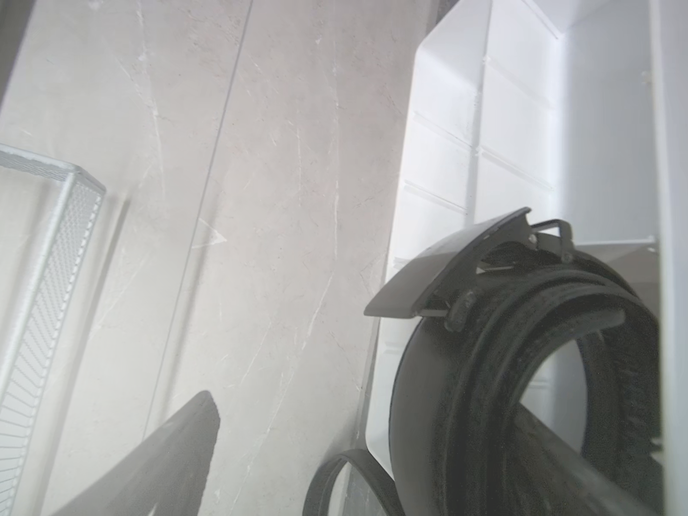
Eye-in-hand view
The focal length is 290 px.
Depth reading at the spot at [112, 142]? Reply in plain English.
Somewhere near 276 millimetres.
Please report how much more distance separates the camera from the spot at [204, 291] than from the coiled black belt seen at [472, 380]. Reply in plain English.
My estimate is 232 millimetres.
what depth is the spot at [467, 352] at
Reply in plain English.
Approximately 81 millimetres.
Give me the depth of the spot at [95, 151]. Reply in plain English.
The camera is 271 millimetres from the spot at [95, 151].
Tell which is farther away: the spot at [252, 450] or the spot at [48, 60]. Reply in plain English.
The spot at [252, 450] is farther.
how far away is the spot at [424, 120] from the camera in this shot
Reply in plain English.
About 279 millimetres.
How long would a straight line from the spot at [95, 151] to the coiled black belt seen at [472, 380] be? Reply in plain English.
I'd say 351 millimetres.
